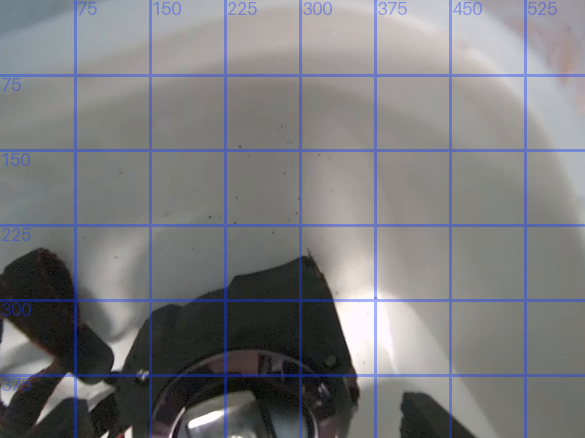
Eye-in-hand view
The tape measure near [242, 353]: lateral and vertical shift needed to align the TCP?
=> Left: 0.1 cm and up: 1.6 cm.
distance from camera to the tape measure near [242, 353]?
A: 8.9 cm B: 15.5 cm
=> A: 8.9 cm
